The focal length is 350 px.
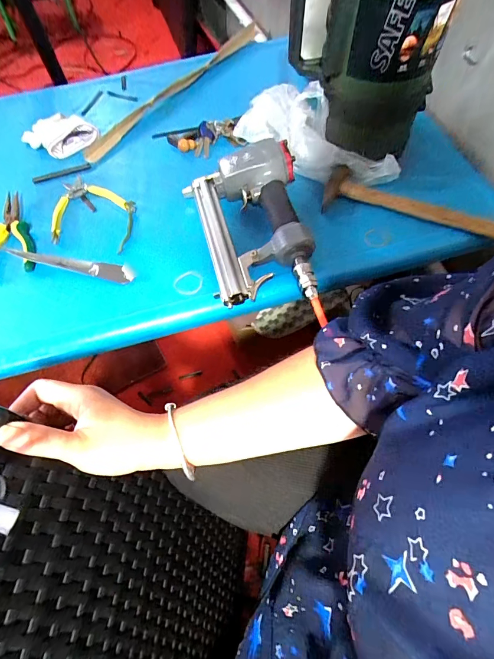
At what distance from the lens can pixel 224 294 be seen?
438 millimetres

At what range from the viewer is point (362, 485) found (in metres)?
0.253

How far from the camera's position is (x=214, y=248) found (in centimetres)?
45.6

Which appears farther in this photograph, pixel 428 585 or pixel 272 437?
pixel 272 437

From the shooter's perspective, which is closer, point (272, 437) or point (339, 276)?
point (272, 437)

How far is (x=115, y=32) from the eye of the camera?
1948 mm

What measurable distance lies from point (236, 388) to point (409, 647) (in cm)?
20.1

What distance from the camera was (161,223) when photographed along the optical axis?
0.538m

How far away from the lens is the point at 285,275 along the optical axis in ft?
1.591

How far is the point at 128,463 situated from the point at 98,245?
35.4 centimetres

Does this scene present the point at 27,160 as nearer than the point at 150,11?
Yes

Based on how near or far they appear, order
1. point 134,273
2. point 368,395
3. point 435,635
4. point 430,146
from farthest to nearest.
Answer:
point 430,146 → point 134,273 → point 368,395 → point 435,635

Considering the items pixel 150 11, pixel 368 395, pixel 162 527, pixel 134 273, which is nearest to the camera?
pixel 368 395

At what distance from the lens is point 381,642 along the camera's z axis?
18.9cm

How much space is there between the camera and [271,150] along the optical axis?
0.504 metres

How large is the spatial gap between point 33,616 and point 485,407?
0.336 metres

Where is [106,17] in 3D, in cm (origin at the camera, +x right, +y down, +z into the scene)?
(-78.8, -174.2, 190.2)

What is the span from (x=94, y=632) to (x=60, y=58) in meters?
2.569

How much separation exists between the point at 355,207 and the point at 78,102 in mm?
577

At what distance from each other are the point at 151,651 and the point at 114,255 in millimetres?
495

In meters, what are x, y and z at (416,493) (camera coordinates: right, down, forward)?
(0.095, 0.093, 0.201)

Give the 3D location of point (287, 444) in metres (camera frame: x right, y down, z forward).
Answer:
(0.037, 0.108, 0.327)

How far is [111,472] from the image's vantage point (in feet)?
0.877
